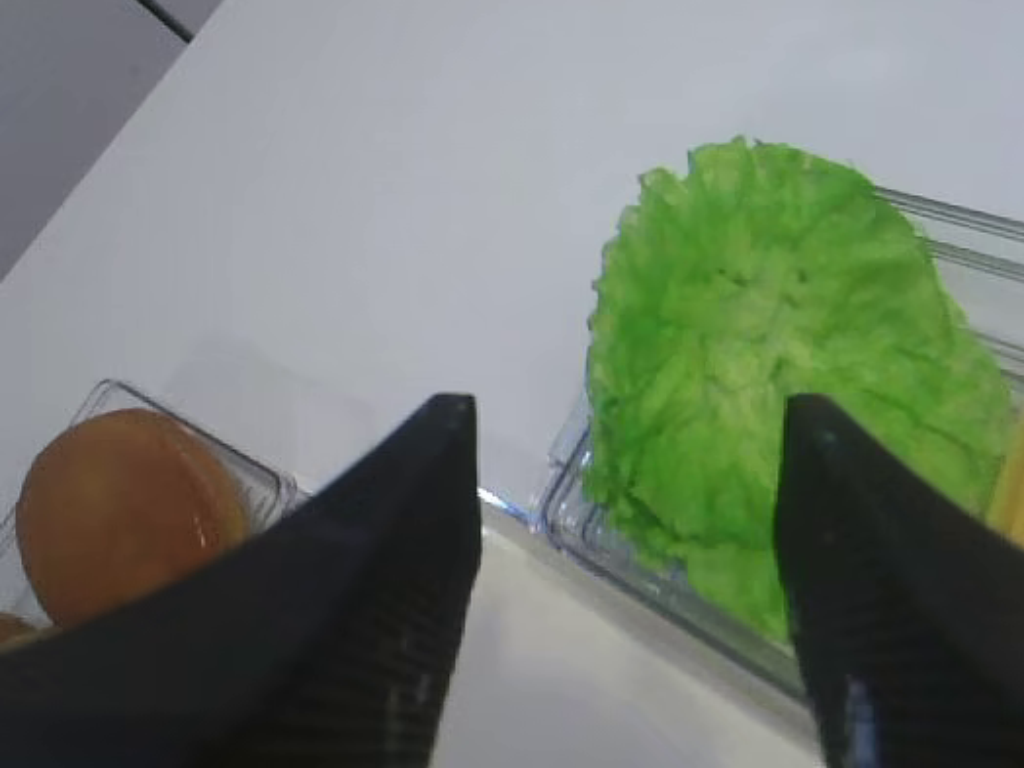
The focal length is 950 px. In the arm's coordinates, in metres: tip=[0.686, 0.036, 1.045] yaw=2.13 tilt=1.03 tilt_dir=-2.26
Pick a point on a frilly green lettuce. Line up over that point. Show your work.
Frilly green lettuce: pixel (780, 339)
Where the gripper would land: (949, 700)
Offset right in the picture ≈ -0.020 m
Offset up in the picture ≈ 0.092 m
Picture right, in the arm's axes = (cos(yaw), sin(yaw)) = (cos(2.13), sin(2.13)) = (-0.531, 0.848)
Picture up, in the arm's axes = (-sin(yaw), cos(yaw)) = (-0.848, -0.531)
Move = offset right * picture right + offset up * picture up = -0.020 * (-0.531, 0.848) + 0.092 * (-0.848, -0.531) = (-0.067, -0.066) m
Goal = tip + move = (0.686, 0.036) + (-0.067, -0.066) = (0.619, -0.030) m
Distance to move = sqrt((-0.067)^2 + (-0.066)^2) = 0.094 m
Lined up before moving (within 0.02 m)? 0.094 >= 0.02, so no
